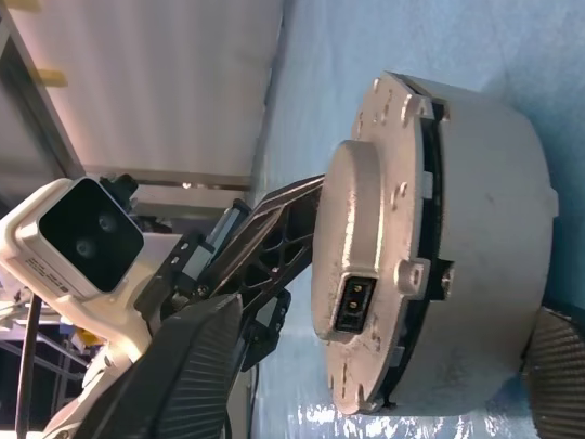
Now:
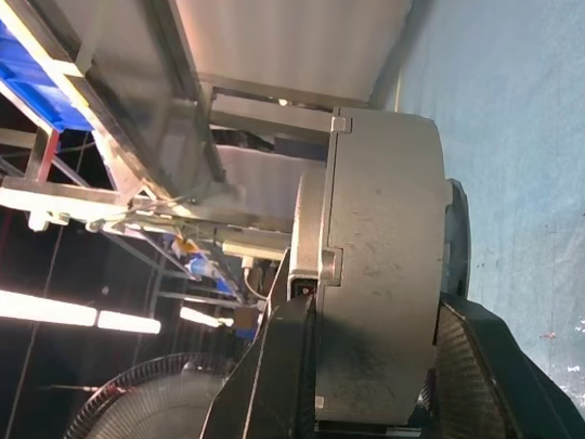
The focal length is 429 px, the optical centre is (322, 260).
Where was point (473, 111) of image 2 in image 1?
[304, 168]
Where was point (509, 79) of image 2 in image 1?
[316, 141]
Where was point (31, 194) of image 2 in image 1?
out of view
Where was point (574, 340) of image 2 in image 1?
hidden
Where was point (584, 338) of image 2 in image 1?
hidden
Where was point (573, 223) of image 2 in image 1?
hidden
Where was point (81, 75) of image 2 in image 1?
out of view
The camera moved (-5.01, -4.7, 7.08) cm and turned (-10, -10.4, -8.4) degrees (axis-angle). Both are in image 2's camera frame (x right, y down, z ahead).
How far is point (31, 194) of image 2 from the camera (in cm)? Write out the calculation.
In image 1: out of view, so can't triangulate
Depth by eye ≈ 85.4 cm
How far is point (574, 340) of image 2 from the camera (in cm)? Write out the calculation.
In image 1: hidden, so can't triangulate
Depth by eye ≈ 19.9 cm
